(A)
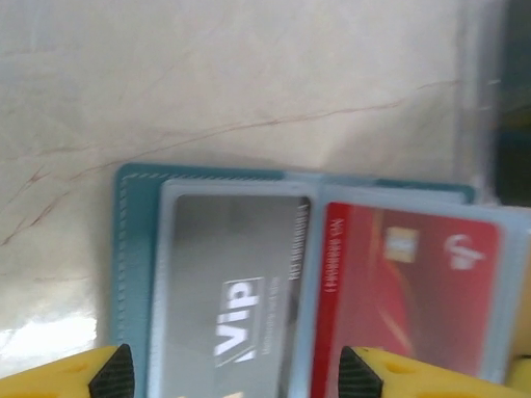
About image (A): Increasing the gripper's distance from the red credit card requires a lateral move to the left.
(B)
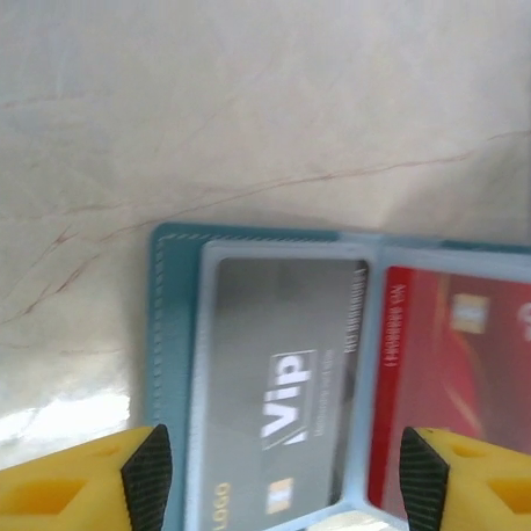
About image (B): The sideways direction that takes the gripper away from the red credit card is left.
